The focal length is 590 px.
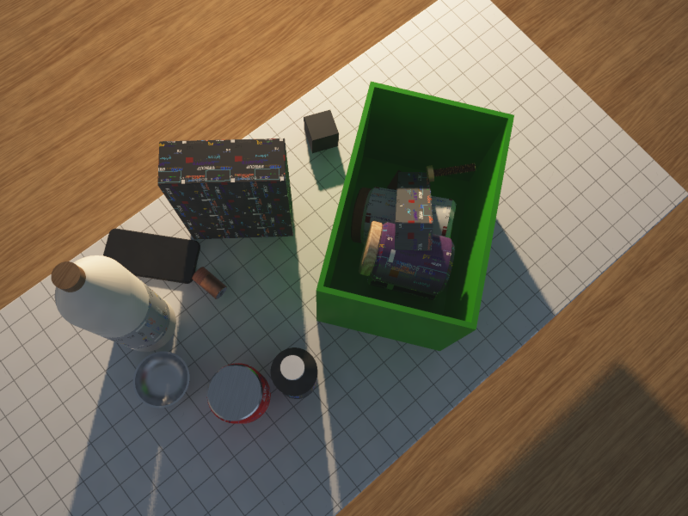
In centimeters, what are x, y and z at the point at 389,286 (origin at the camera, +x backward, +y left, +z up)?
(-90.4, -6.9, -4.4)

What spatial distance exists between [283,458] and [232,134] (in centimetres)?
140.9

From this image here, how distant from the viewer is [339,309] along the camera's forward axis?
2.624 ft

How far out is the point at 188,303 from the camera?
36.75 inches

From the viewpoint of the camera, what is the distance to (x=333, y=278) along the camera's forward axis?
0.951m

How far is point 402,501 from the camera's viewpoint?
5.741 feet

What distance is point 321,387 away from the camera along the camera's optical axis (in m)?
0.907

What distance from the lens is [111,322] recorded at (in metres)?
0.693

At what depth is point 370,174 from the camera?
3.290 ft

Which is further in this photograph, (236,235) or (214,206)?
(236,235)

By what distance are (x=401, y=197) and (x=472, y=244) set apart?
12.8cm

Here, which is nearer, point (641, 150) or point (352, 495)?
point (352, 495)

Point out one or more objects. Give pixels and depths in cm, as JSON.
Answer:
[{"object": "box", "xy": [414, 212], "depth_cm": 75.2}, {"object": "battery", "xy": [209, 282], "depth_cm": 91.7}, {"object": "cube", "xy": [321, 131], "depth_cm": 97.2}, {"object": "bottle", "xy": [294, 372], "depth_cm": 73.5}]

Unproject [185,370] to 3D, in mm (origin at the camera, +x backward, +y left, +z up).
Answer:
(-891, 239, -169)

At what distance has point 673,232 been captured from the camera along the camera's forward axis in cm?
201.8

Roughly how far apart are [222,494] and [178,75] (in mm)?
1641

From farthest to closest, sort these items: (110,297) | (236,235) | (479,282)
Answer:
(236,235)
(479,282)
(110,297)

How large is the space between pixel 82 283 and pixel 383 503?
1372 mm
